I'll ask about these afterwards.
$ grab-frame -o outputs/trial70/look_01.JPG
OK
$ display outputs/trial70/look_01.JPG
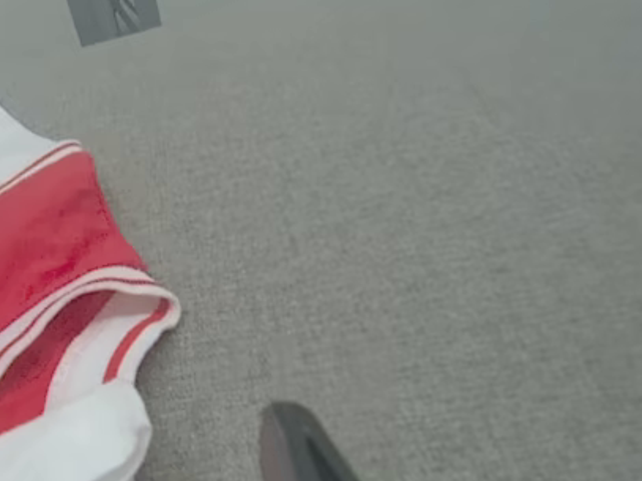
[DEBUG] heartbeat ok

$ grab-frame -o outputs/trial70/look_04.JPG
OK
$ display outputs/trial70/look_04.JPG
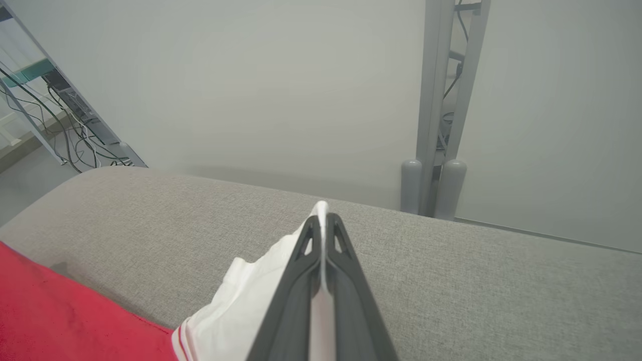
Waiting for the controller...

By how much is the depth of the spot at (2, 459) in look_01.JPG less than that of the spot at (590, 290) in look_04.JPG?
26 millimetres.

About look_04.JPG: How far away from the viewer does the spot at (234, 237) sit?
Roughly 277 millimetres.

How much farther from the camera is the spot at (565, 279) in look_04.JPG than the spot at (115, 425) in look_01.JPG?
32 millimetres.

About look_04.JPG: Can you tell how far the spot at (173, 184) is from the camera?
Roughly 403 millimetres.

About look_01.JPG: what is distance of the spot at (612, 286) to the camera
Roughly 193 millimetres.

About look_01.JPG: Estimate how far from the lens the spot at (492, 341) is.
Roughly 181 millimetres.

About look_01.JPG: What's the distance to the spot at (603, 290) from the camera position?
Roughly 192 millimetres.

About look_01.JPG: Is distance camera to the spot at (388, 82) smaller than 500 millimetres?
Yep.

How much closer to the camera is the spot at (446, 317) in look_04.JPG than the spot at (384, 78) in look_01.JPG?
117 millimetres.

